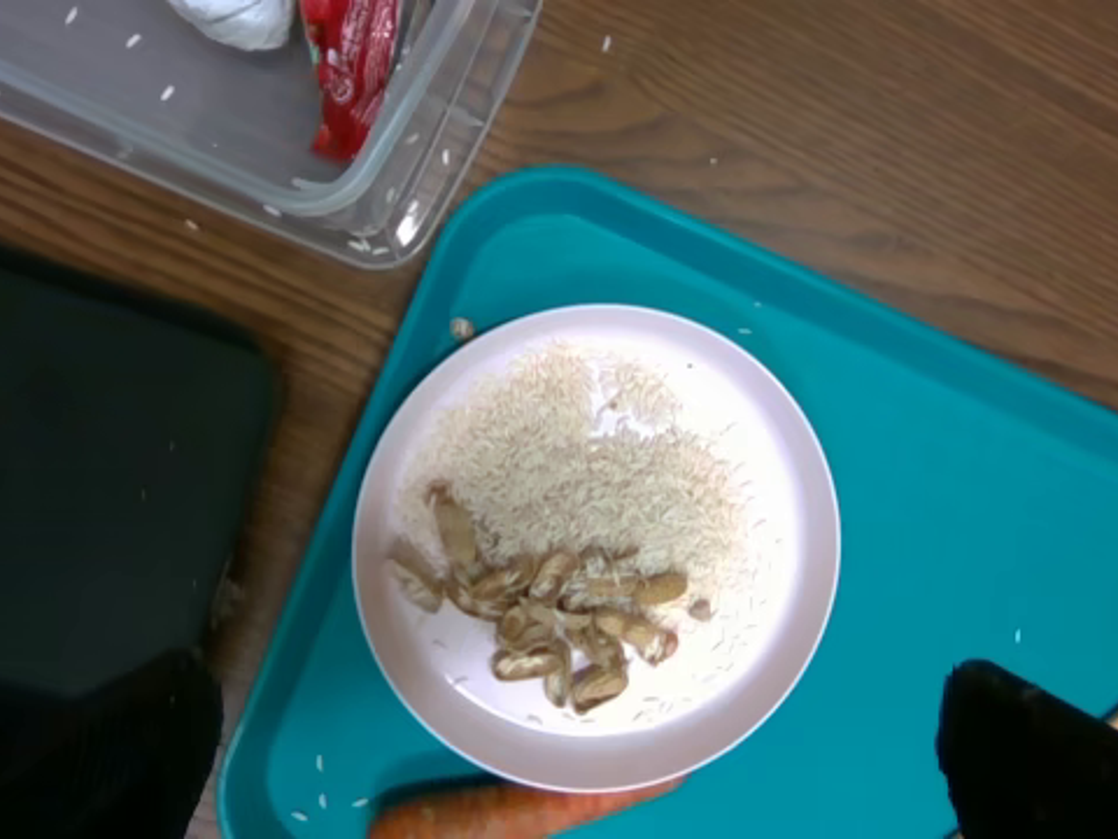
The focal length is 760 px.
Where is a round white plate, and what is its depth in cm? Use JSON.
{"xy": [623, 746], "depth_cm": 30.0}
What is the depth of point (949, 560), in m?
0.324
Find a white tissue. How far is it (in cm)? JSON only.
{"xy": [257, 33], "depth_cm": 25.7}
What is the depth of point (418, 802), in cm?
29.1
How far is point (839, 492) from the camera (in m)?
0.317
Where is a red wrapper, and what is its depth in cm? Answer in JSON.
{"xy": [355, 33], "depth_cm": 24.6}
